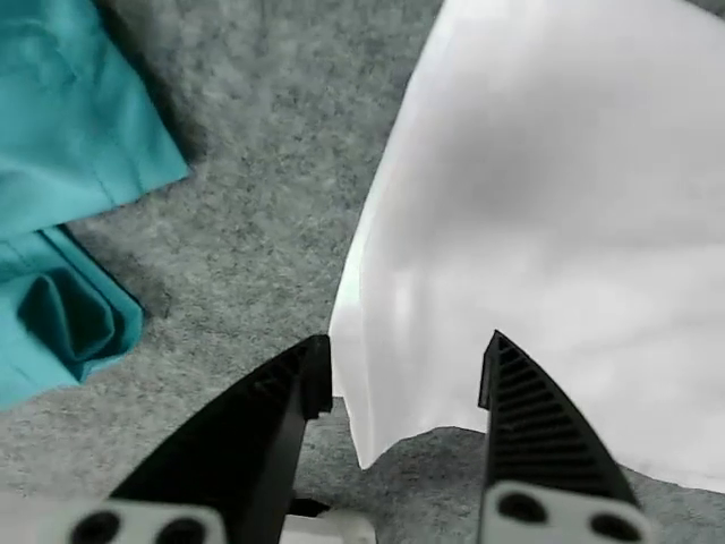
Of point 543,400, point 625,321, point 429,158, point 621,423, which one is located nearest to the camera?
point 543,400

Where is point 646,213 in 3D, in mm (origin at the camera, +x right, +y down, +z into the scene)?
(72, -13, 125)

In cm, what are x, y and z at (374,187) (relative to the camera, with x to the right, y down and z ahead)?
(0.7, -2.0, 13.2)

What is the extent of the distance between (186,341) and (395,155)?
103 millimetres

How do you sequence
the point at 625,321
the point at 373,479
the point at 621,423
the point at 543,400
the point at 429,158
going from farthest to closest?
1. the point at 373,479
2. the point at 621,423
3. the point at 625,321
4. the point at 429,158
5. the point at 543,400

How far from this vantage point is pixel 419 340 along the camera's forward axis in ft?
0.52

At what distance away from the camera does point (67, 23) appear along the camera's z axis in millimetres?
98

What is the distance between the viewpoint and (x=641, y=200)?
0.12m

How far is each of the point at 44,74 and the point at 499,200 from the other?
10.2 cm

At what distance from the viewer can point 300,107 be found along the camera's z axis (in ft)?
0.40

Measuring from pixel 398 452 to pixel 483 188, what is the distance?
0.456ft

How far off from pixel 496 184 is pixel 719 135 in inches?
1.85

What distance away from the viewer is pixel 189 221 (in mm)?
145

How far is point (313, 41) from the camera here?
11.2 cm

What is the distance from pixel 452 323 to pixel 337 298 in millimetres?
36

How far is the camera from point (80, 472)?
9.72 inches

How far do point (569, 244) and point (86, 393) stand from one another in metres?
0.18

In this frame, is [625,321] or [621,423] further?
[621,423]

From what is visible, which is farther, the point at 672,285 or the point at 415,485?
the point at 415,485

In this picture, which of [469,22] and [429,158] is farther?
[429,158]

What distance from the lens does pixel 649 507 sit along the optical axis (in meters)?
0.25

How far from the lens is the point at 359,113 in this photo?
122 mm

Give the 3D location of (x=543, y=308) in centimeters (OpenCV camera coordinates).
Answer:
(5.6, 1.2, 14.8)
